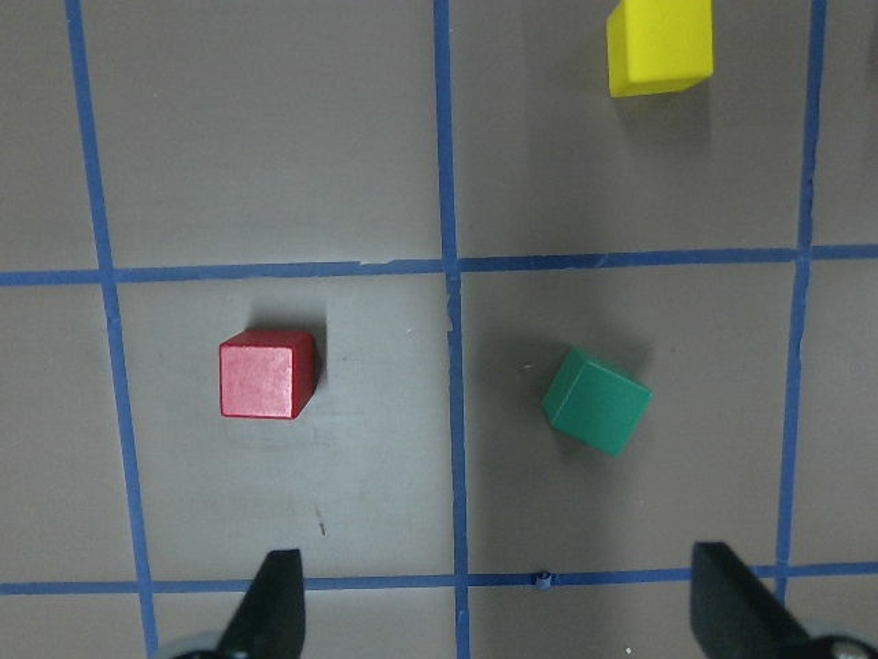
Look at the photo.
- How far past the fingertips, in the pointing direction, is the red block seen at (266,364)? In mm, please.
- The red block seen at (266,364) is 242 mm ahead.
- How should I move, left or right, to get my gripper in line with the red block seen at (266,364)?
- Hmm, left.
